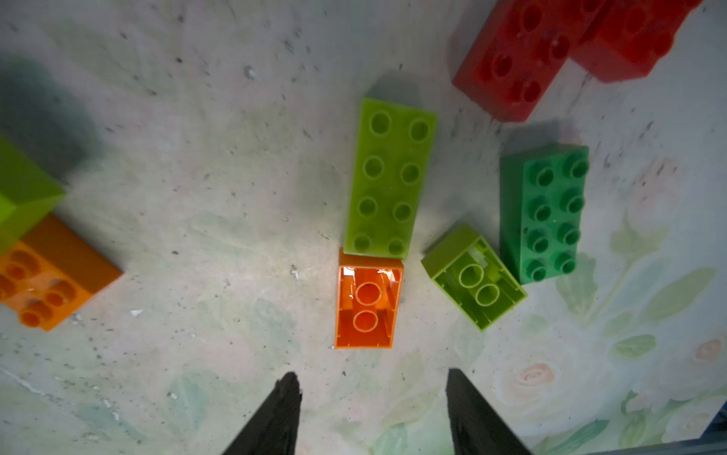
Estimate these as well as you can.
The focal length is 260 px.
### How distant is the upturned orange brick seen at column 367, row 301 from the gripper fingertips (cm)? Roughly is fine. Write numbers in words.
Four centimetres

